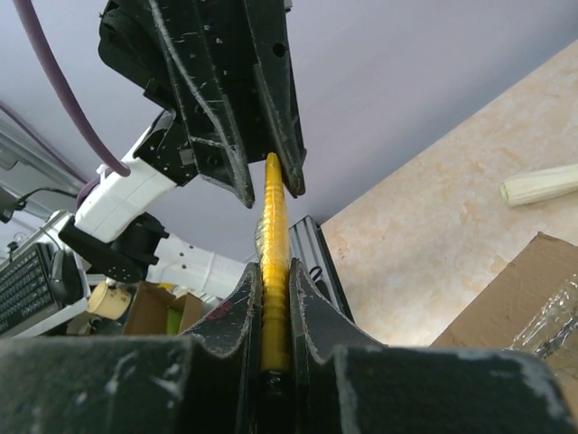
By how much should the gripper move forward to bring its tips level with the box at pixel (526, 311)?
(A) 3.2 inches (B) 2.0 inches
(A) 3.2 inches
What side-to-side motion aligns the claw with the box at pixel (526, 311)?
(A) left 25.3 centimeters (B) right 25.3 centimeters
(B) right 25.3 centimeters
